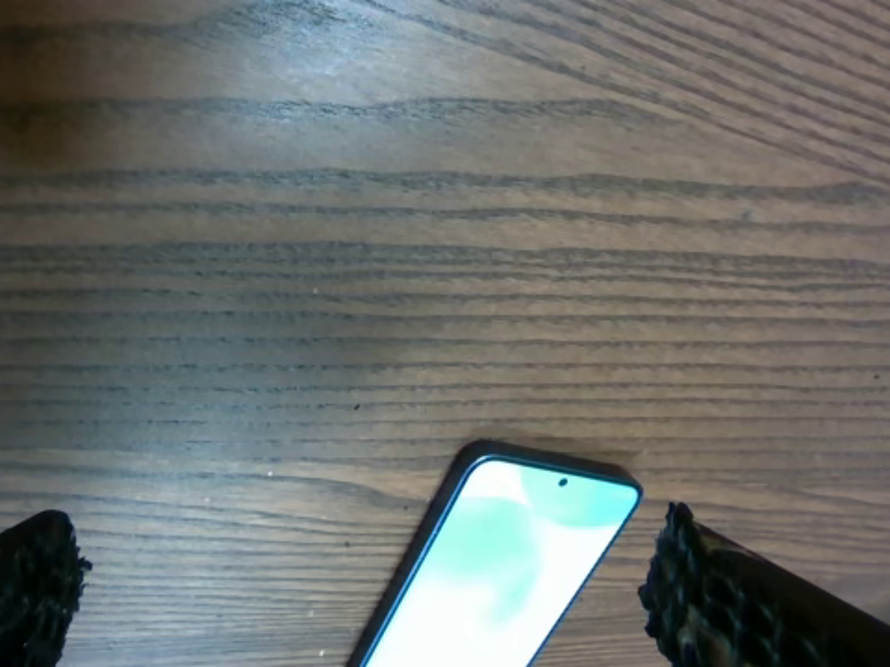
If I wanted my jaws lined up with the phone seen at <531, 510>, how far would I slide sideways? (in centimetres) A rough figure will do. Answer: 5 centimetres to the right
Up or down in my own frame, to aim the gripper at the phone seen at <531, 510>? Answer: Down
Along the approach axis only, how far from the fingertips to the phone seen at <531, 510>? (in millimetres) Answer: About 86 millimetres
